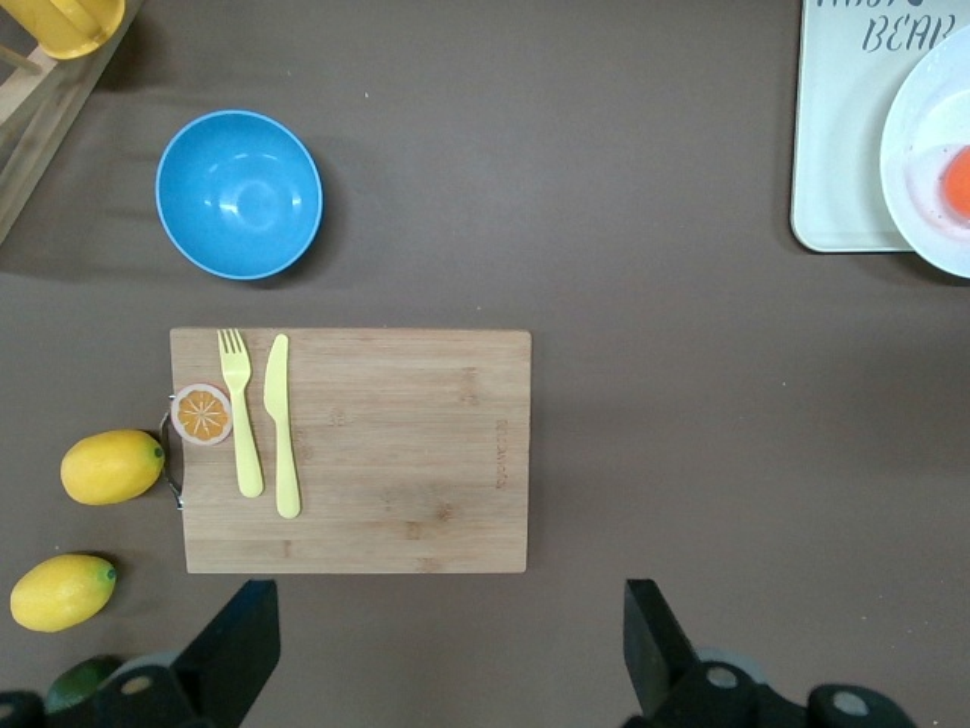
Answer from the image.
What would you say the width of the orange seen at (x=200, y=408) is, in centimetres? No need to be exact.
5 cm

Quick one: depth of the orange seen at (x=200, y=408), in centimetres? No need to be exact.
54 cm

